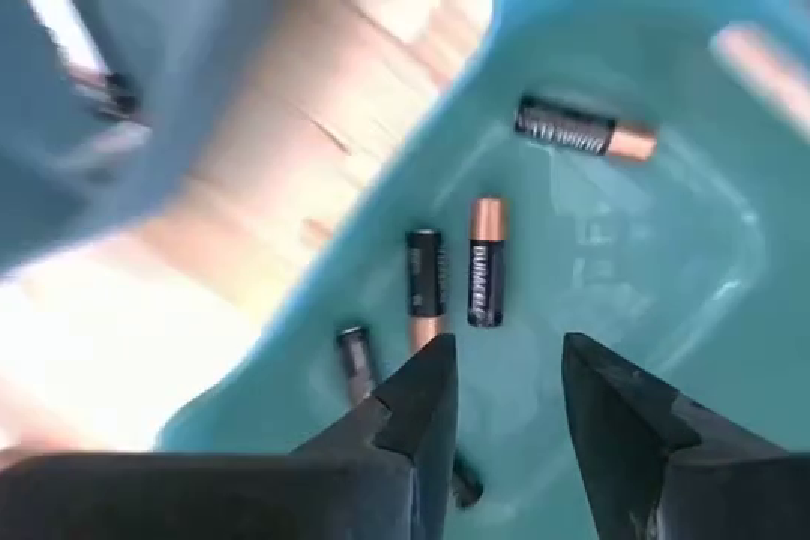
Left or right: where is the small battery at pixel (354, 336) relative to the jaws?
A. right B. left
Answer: B.
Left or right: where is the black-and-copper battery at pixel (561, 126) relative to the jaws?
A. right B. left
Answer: A.
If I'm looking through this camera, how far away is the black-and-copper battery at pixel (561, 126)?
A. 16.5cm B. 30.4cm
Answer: A.
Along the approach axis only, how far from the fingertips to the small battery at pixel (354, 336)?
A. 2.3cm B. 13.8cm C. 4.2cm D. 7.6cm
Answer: D.
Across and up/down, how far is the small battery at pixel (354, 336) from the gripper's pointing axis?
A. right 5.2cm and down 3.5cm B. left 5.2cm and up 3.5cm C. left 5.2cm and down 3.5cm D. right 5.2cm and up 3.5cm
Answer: C.
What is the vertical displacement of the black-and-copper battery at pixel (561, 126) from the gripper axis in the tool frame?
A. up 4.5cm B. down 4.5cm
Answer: A.
